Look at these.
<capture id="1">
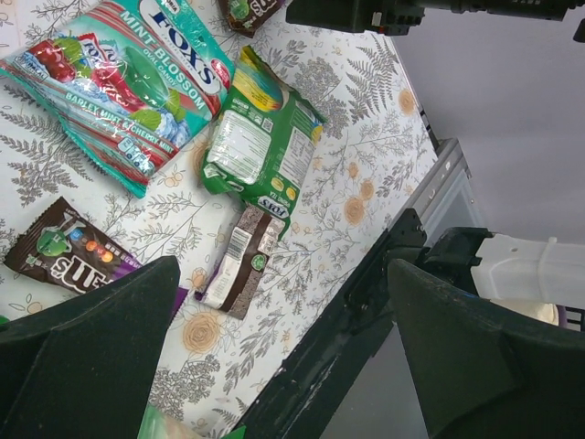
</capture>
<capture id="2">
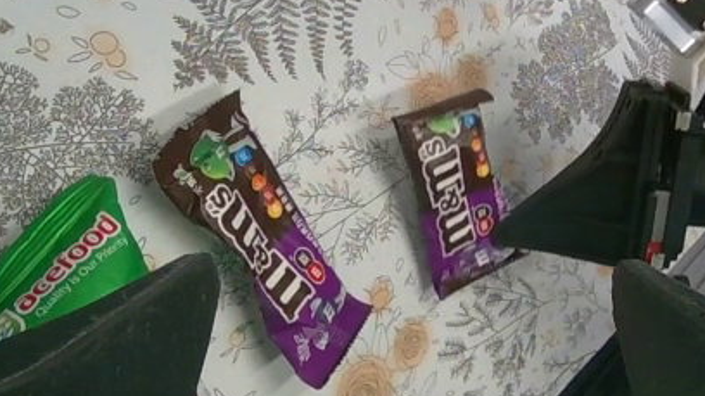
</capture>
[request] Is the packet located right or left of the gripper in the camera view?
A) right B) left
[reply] A) right
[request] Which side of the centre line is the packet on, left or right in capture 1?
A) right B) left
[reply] B) left
